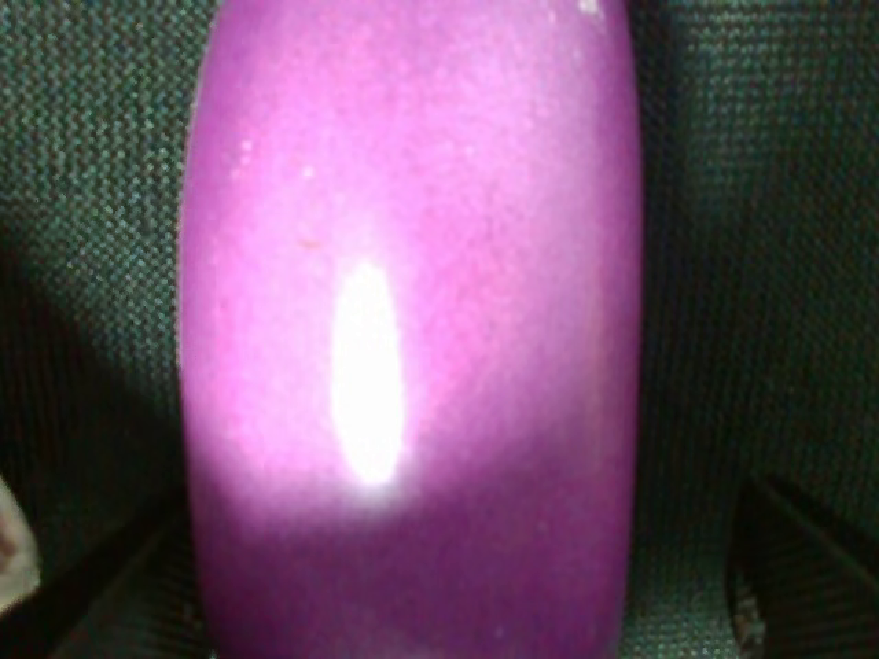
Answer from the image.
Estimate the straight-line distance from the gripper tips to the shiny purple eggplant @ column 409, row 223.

about 6.3 cm

